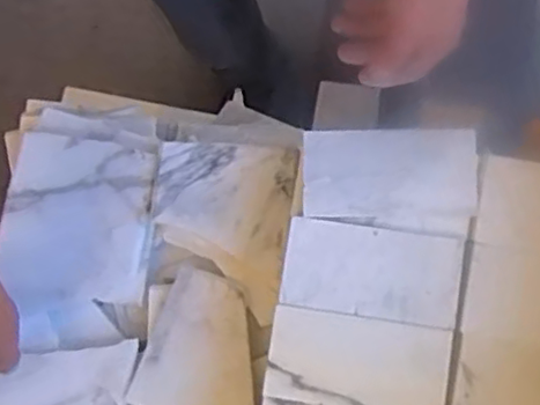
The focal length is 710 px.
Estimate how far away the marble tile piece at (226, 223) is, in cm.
69.6
